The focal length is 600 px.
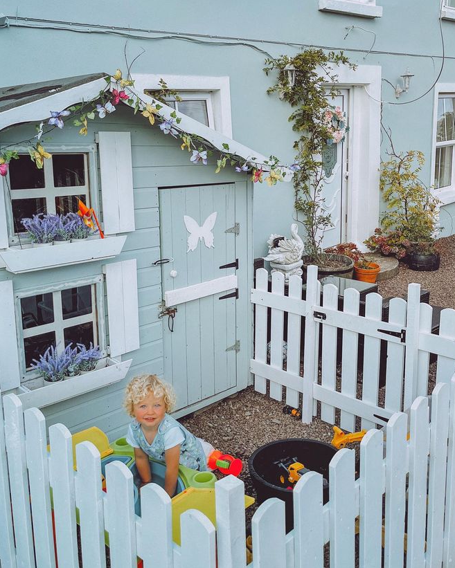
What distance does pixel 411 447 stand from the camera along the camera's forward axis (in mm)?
2533

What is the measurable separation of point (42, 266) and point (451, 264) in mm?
7620

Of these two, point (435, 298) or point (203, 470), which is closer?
point (203, 470)

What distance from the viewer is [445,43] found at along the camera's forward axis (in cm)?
1035

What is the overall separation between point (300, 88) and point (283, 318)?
12.4 feet

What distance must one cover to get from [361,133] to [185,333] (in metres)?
5.70

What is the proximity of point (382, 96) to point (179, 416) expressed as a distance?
21.3 feet

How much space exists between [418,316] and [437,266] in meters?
5.53

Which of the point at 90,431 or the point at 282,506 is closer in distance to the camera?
the point at 282,506

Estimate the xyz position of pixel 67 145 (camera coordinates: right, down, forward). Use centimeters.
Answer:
(-96, -83, 356)

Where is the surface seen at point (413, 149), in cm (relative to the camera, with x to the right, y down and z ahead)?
(308, -224, 996)

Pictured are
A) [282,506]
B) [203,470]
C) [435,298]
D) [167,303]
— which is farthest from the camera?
[435,298]

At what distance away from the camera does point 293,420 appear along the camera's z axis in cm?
481

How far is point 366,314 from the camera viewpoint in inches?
170

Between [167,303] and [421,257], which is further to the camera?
[421,257]

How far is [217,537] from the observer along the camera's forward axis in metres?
1.77

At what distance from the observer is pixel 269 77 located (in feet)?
23.8

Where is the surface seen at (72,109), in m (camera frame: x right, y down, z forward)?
(-0.85, -0.96, 3.28)

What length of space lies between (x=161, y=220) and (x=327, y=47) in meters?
4.97

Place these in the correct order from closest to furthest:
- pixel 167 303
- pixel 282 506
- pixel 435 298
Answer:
pixel 282 506 → pixel 167 303 → pixel 435 298

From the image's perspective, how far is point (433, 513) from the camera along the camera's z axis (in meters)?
2.70

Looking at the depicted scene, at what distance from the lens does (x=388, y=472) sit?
2.41m

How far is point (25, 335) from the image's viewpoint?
142 inches
